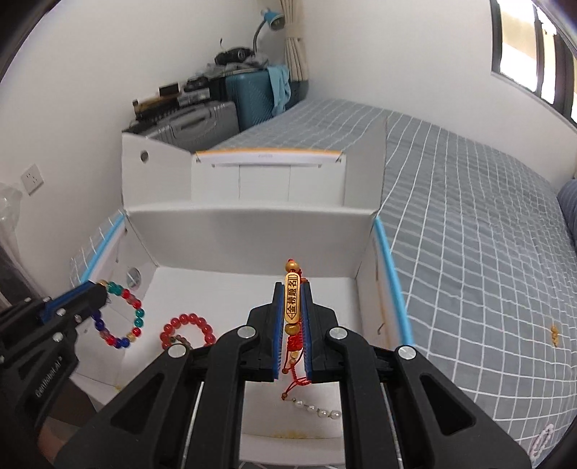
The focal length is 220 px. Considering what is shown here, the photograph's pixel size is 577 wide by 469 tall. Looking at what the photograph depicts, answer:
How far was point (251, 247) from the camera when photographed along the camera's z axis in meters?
0.279

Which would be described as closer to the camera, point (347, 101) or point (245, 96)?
point (245, 96)

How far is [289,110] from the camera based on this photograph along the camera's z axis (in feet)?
3.173

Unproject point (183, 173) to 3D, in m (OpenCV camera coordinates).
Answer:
(-0.235, -0.130, 0.416)

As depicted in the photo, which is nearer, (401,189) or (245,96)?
(401,189)

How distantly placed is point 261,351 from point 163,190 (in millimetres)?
371

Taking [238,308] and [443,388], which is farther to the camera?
[238,308]

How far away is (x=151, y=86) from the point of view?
24.52 inches

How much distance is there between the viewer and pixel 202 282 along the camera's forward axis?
1.006 feet

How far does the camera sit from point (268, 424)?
17.2 centimetres

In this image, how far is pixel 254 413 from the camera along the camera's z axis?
18.1cm

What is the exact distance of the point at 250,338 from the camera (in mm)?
72

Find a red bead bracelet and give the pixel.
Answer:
(188,330)

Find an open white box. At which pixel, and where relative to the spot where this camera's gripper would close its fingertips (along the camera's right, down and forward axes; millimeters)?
[252, 234], offset (-51, -37, 134)

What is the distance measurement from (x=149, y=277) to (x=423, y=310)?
42.0 cm

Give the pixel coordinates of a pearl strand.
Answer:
[322,413]

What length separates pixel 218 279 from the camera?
1.023 feet

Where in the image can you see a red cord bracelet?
(292, 303)

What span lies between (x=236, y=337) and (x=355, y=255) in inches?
9.00

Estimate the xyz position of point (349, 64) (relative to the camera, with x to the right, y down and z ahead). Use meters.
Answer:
(0.280, -0.870, 0.866)

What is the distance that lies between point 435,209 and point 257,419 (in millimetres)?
532
